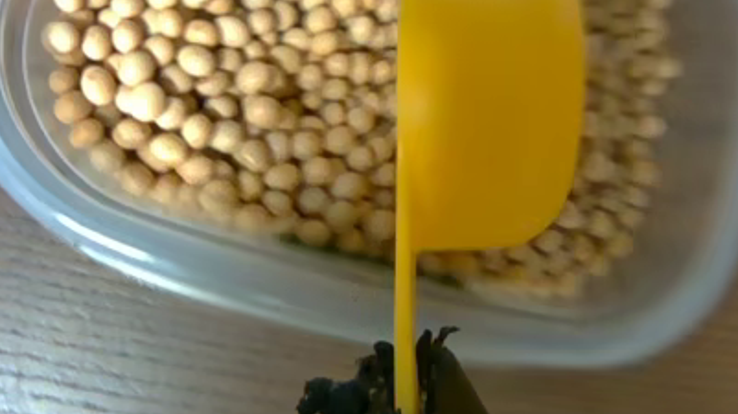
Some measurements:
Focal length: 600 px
How far does the camera sit from the bright yellow scoop seen at <490, 83>?
=> 96 mm.
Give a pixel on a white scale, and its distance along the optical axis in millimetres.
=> No white scale visible.
Please report the distance between the lens and the surface at <576, 346>.
=> 124 mm.
